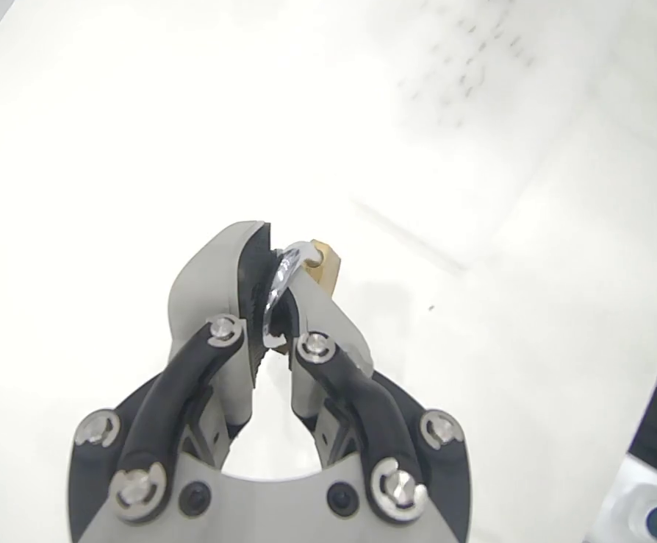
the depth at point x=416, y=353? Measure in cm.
approx. 23.7 centimetres

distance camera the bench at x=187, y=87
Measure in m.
approx. 0.255 metres

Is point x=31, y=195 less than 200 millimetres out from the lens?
no

